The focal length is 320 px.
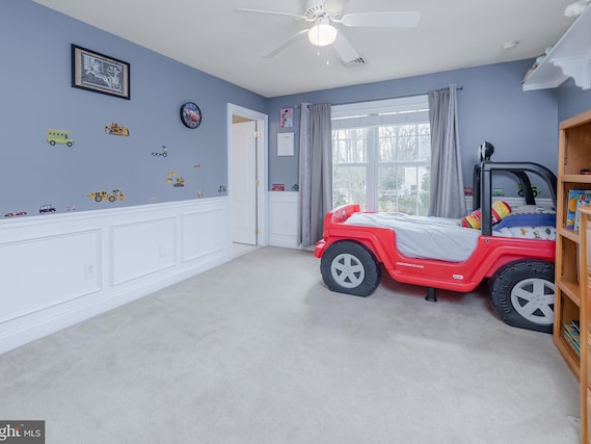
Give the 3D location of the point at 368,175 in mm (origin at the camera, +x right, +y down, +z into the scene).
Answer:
(985, -627, 4208)

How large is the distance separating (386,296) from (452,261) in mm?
669

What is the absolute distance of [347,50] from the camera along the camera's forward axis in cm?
241

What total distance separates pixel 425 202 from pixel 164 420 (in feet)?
11.4

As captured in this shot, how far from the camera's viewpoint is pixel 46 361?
197cm

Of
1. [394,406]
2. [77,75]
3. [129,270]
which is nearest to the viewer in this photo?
[394,406]

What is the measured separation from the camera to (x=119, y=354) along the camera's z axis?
6.59 ft

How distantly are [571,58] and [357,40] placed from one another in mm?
1661

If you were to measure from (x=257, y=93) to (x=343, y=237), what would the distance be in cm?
276

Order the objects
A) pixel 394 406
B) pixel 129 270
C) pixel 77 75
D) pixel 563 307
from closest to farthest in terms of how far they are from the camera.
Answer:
pixel 394 406
pixel 563 307
pixel 77 75
pixel 129 270

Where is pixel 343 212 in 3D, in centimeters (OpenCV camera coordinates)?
(51, -10, 332)

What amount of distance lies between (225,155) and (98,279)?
6.71 feet

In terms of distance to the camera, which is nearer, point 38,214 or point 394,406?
point 394,406

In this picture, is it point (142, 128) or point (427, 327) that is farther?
point (142, 128)

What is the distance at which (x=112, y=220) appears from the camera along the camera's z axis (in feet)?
9.10

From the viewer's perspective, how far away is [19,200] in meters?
2.19

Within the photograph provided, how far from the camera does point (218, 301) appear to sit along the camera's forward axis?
9.36ft

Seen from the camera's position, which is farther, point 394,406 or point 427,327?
point 427,327

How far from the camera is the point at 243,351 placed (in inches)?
78.7

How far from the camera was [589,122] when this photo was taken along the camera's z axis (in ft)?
5.19

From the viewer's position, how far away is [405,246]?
268 centimetres

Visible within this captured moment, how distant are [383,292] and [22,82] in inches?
127

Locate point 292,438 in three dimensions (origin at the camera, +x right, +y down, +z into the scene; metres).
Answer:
(-0.01, 0.91, 1.33)
